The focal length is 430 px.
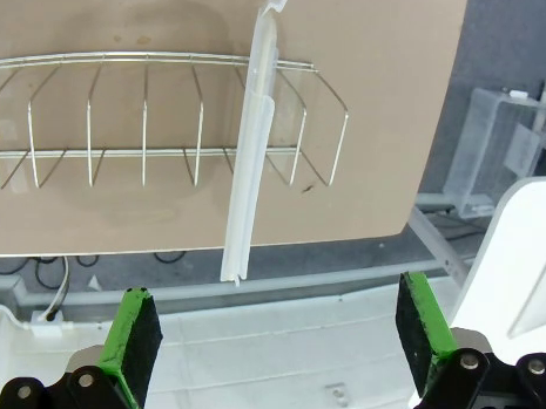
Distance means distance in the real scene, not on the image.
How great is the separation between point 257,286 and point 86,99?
4.878 feet

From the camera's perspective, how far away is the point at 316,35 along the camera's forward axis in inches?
14.36

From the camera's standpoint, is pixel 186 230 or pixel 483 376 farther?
pixel 186 230

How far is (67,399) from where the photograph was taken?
0.298 ft

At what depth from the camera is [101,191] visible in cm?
39.3

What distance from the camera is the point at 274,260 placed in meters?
1.724

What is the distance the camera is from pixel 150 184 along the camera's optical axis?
0.403m

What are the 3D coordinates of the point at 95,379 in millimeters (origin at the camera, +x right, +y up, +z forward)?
(-43, -42, 92)

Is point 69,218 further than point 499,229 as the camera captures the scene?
No

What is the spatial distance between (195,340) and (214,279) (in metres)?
0.266

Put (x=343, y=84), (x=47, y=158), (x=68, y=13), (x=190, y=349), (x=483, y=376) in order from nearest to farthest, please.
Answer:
(x=483, y=376), (x=68, y=13), (x=47, y=158), (x=343, y=84), (x=190, y=349)

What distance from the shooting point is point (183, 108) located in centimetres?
37.1

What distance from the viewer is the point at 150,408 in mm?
1256

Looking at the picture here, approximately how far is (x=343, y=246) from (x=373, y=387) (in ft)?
1.995

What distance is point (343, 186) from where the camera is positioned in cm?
46.3

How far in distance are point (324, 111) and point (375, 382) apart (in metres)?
1.312

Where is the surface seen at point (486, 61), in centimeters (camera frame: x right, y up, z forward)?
(81.3, 54.7, 142.8)

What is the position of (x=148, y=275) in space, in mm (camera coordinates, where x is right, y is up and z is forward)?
(-485, -279, 1606)

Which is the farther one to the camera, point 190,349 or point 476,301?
point 190,349

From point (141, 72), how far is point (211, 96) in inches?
2.64

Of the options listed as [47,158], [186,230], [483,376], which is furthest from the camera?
[186,230]

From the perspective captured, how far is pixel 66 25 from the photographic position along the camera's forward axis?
0.305 metres

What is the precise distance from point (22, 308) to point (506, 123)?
2093 millimetres
